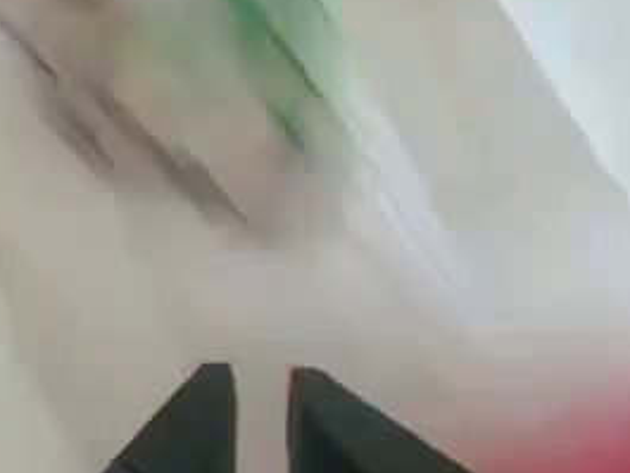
Q: Estimate depth: the point at (53, 198).
A: 26.0 cm
Q: How far from the camera would you say the point at (3, 46) is?
A: 27.1 cm
Q: Where along the depth axis is the point at (571, 322), counting from the camera?
A: 24.1 cm
Q: From where this photo was taken, how far away is the point at (284, 455)?
A: 24.1 cm
